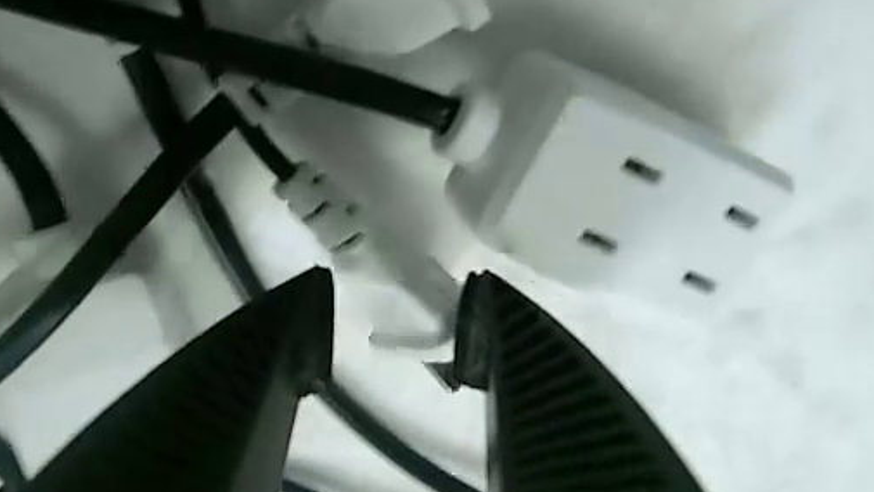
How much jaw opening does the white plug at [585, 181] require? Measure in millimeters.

I'd estimate 31mm.

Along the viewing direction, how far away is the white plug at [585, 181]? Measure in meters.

That's 0.121m.

